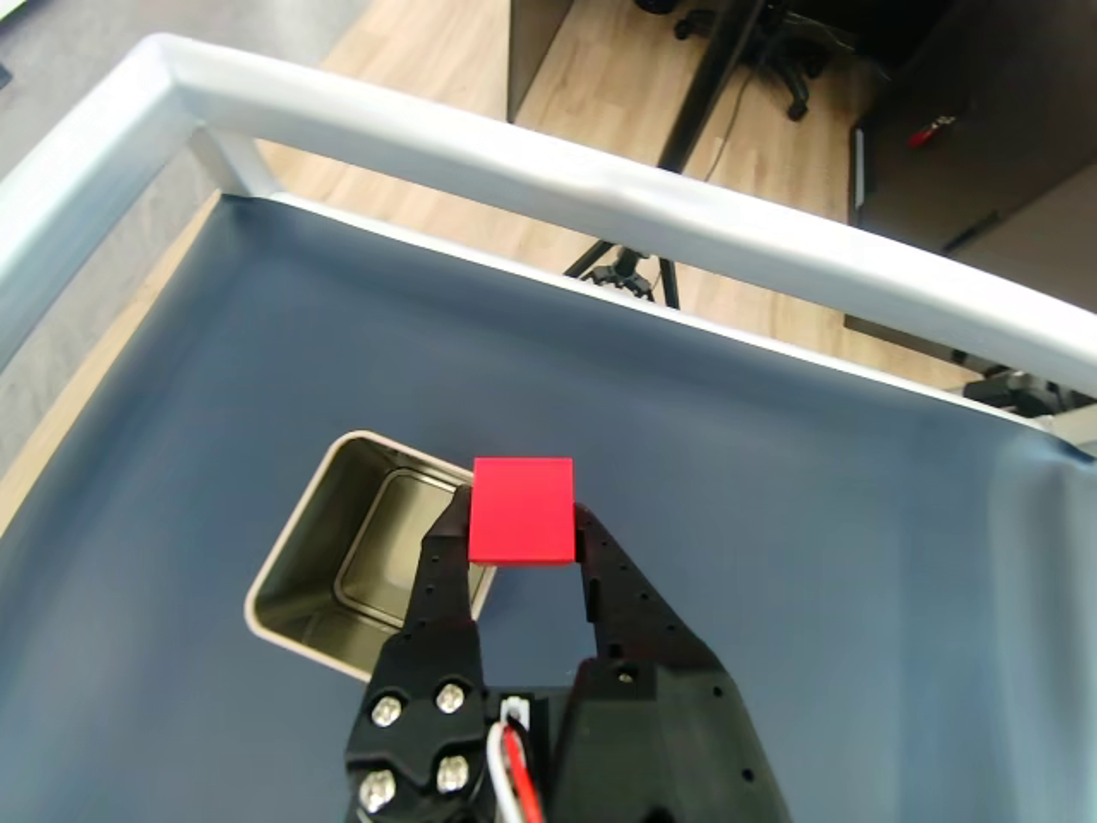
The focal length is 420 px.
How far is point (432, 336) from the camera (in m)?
0.281
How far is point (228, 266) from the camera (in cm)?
28.0
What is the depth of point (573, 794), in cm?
6.3
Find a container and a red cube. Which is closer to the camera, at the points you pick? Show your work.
Container: pixel (328, 556), depth ≈ 21.0 cm
Red cube: pixel (523, 510), depth ≈ 12.7 cm
Comparison: 12.7 < 21.0
Answer: red cube
